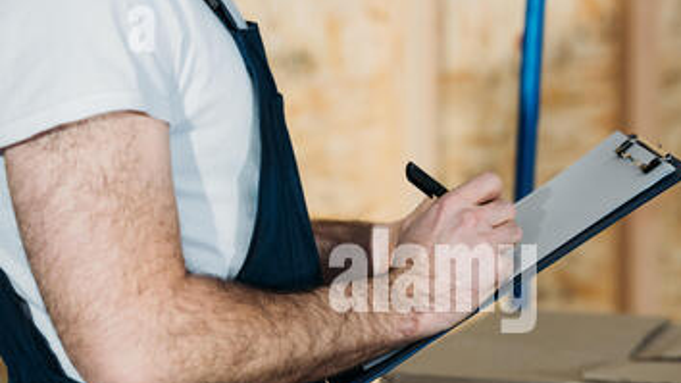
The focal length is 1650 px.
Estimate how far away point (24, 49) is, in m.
1.150
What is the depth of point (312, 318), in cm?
127.0
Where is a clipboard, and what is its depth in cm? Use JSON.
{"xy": [560, 222], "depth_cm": 134.8}
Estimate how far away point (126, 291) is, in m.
1.159
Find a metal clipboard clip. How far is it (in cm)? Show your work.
Pixel: (637, 158)
Edge pixels: (620, 147), (668, 160)
Apparent span = sqrt((668 - 620)^2 + (160 - 147)^2) = 50 px
Actual span ≈ 4.1 cm
Distance = focal length * actual span / apparent span = 1650 * 4.1 / 50 = 135.3 cm
